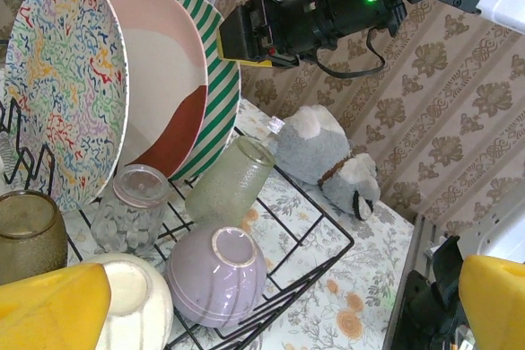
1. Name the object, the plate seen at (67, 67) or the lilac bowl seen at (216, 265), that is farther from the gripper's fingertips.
plate
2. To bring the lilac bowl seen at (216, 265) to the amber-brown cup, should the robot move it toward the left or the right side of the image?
left
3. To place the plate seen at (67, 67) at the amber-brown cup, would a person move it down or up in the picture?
down
